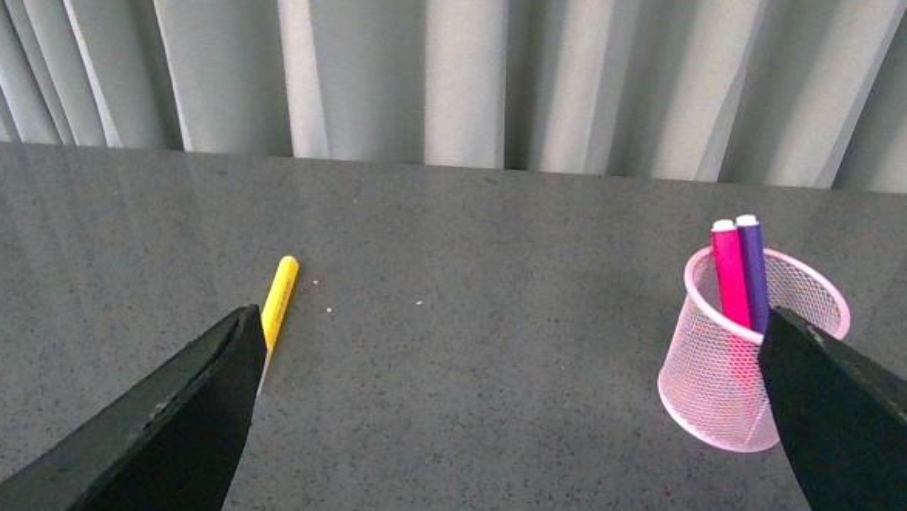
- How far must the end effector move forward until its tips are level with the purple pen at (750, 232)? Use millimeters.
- 220 millimeters ahead.
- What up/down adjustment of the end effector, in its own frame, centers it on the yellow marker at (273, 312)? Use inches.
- It's 8.8 inches down in the gripper's frame.
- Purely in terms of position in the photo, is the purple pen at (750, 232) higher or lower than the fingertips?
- The purple pen at (750, 232) is higher in the photo.
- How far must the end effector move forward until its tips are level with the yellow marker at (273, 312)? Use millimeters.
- 269 millimeters ahead.
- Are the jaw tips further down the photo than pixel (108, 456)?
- No.
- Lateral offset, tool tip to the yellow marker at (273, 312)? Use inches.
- Approximately 5.4 inches left.
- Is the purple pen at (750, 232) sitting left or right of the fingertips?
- My answer: right.
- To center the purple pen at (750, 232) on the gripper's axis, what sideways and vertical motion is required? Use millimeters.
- Go 165 millimeters right and 122 millimeters down.
